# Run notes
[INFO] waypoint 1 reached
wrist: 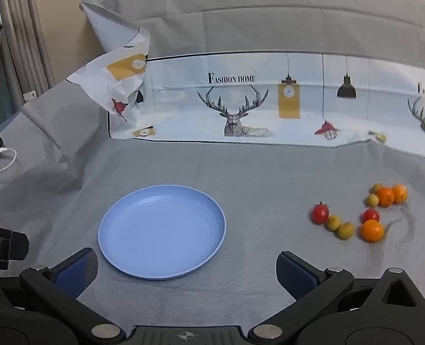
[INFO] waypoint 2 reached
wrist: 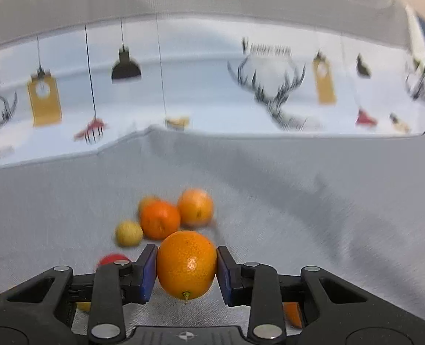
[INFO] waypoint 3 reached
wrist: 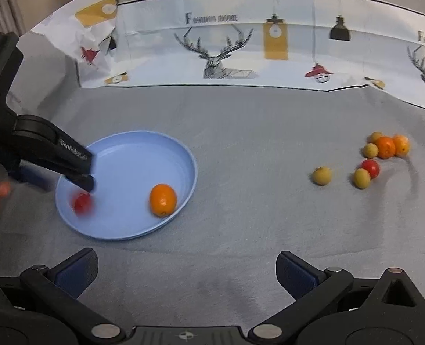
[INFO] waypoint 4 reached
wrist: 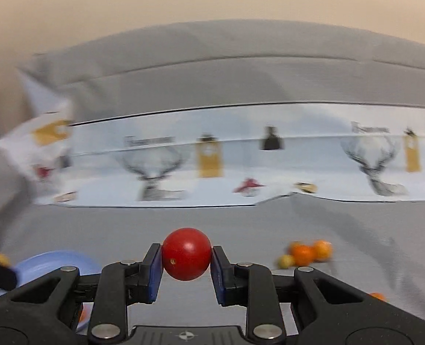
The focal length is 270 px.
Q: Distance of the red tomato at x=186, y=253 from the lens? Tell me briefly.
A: Approximately 12.5 cm.
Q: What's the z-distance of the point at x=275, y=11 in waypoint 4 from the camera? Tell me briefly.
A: About 72.4 cm.
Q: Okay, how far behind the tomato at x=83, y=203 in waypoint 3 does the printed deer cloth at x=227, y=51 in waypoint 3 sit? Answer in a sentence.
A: The printed deer cloth at x=227, y=51 in waypoint 3 is 31.1 cm farther back.
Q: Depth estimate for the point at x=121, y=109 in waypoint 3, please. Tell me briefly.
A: About 51.1 cm from the camera.
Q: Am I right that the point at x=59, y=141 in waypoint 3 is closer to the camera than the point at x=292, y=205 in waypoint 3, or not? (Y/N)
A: Y
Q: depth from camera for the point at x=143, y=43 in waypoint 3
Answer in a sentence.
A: The camera is 63.9 cm from the point at x=143, y=43 in waypoint 3.
